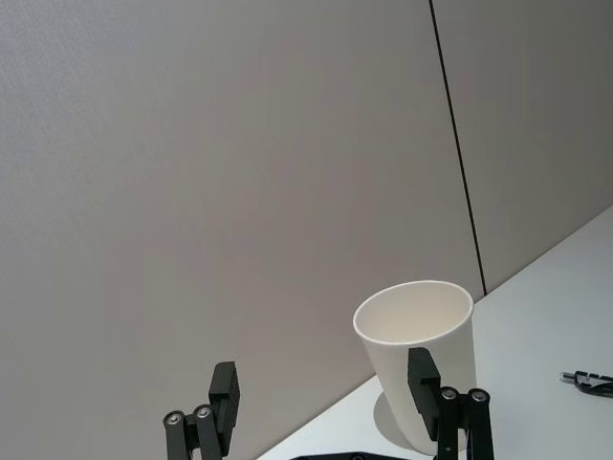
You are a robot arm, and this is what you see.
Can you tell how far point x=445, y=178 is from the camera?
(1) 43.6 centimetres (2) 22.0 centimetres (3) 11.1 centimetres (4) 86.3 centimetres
1
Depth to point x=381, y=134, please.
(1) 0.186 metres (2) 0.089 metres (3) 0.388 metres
3
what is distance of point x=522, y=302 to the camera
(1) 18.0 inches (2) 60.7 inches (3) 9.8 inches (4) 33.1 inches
1
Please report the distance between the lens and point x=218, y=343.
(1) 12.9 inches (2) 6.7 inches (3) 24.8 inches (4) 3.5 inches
1
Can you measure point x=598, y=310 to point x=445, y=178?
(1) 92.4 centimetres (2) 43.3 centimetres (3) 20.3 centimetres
3
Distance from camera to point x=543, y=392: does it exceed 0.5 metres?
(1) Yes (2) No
2
